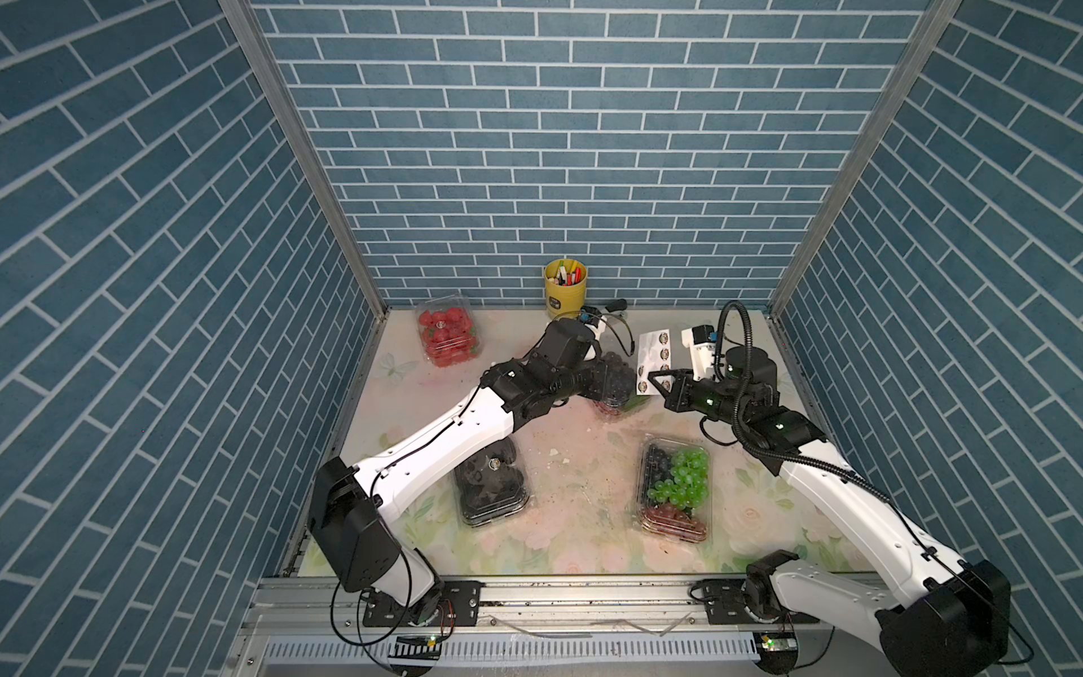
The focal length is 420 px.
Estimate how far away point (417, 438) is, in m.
0.470
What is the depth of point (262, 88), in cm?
78.6
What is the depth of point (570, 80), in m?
0.806
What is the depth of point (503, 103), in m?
0.838
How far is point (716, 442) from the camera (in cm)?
65.3
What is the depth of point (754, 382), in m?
0.569
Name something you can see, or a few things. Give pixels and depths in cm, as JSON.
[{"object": "aluminium front rail", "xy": [656, 600], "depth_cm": 76.8}]
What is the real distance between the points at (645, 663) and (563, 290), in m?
0.810
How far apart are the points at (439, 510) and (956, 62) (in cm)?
125.0
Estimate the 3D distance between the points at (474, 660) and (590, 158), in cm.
99.8
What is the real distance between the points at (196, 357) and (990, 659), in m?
1.060
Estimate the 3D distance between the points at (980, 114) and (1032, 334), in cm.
36.2
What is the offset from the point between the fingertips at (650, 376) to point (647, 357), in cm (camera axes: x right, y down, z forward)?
-0.4, -3.4, 0.8
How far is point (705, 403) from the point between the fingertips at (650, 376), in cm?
13.5
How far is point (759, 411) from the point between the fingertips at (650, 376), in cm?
22.1
